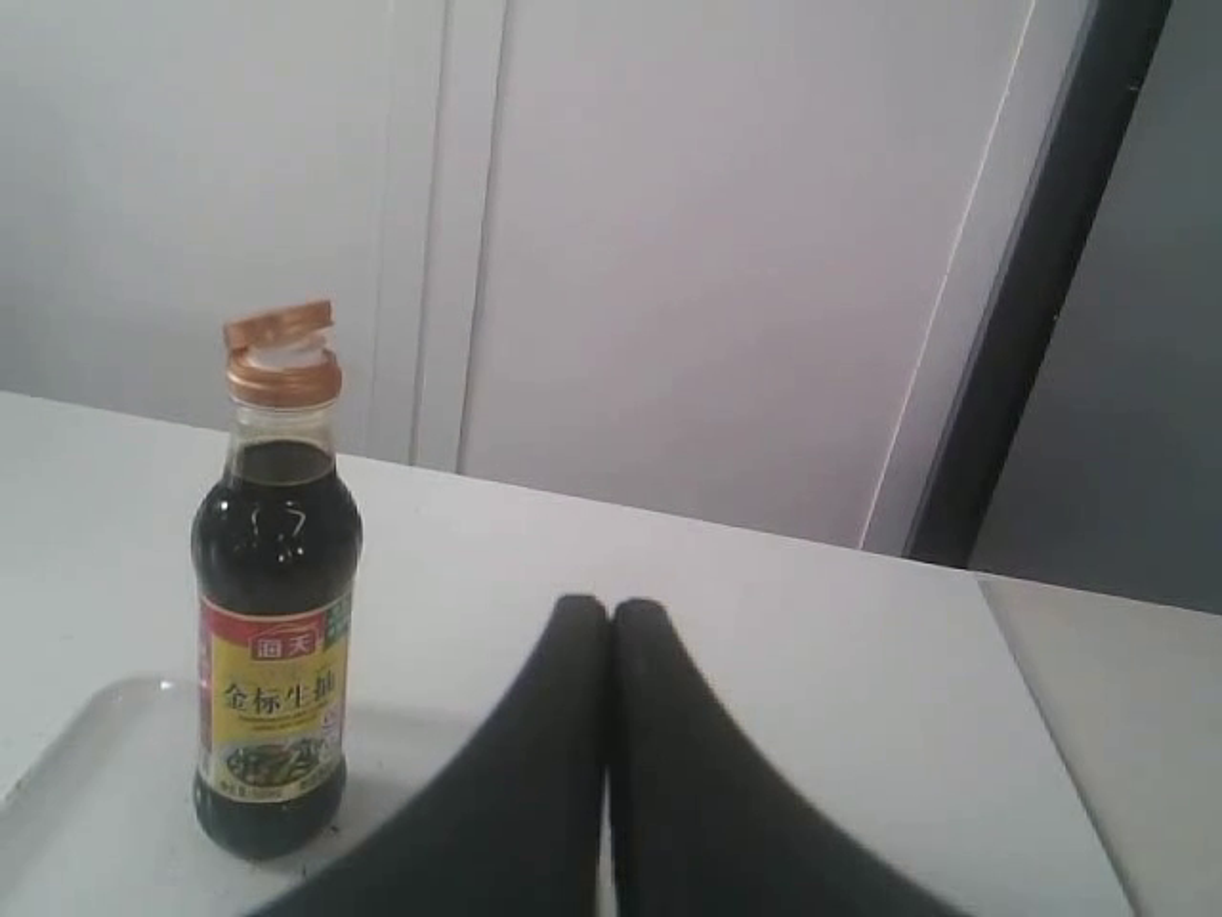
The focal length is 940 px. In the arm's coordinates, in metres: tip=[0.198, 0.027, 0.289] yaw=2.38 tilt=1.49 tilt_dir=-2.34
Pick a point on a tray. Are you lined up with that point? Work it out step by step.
Tray: at (100, 831)
Where the gripper would land if it went straight down: below the picture
Gap right in the picture ≈ -0.194 m
Gap up in the picture ≈ 0.213 m
Picture right, in the arm's axes = (cos(yaw), sin(yaw)) = (cos(2.38), sin(2.38)) = (-0.724, 0.690)
Picture up, in the arm's axes = (-sin(yaw), cos(yaw)) = (-0.690, -0.724)
Move = gap right × picture right + gap up × picture up = -0.194 × (-0.724, 0.690) + 0.213 × (-0.690, -0.724) = (-0.007, -0.288) m
New position = tip + move = (0.198, 0.027) + (-0.007, -0.288) = (0.191, -0.261) m
Distance to move = √((-0.007)² + (-0.288)²) = 0.288 m
Lined up (within 0.02 m)? 0.288 ≥ 0.02, so no
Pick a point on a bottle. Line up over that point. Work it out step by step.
Bottle: at (277, 524)
Where the gripper would land if it went straight down: below the picture
Gap right in the picture ≈ -0.112 m
Gap up in the picture ≈ 0.219 m
Picture right, in the arm's axes = (cos(yaw), sin(yaw)) = (cos(2.38), sin(2.38)) = (-0.724, 0.690)
Picture up, in the arm's axes = (-sin(yaw), cos(yaw)) = (-0.690, -0.724)
Move = gap right × picture right + gap up × picture up = -0.112 × (-0.724, 0.690) + 0.219 × (-0.690, -0.724) = (-0.070, -0.236) m
New position = tip + move = (0.198, 0.027) + (-0.070, -0.236) = (0.128, -0.209) m
Distance to move = √((-0.070)² + (-0.236)²) = 0.246 m
Lined up to begin with (within 0.02 m)? 0.246 ≥ 0.02, so no
